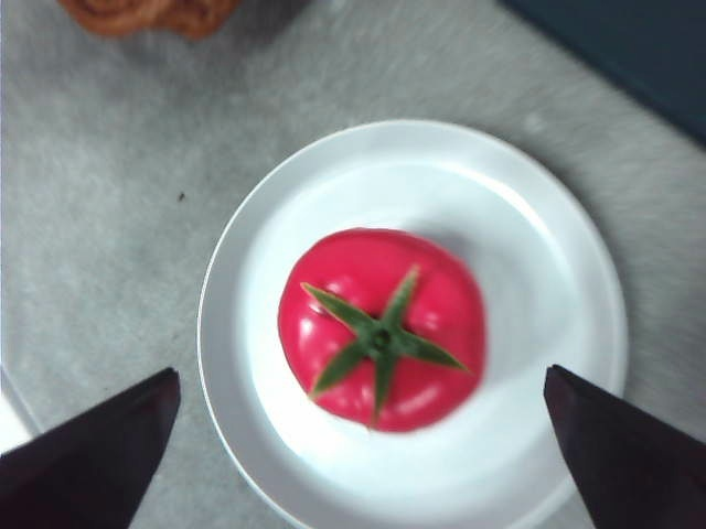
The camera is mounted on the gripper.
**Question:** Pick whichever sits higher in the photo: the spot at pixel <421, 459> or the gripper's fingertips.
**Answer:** The gripper's fingertips are higher in the photo.

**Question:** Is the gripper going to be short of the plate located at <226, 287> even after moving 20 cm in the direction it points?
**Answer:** No.

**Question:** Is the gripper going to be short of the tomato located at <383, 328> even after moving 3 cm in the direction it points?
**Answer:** Yes.

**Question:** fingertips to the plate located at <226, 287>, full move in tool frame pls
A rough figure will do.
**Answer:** Shift 0.07 m to the left, 0.03 m down and 0.12 m forward.

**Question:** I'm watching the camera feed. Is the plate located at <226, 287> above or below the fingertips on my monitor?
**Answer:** The plate located at <226, 287> appears above the fingertips in the picture.

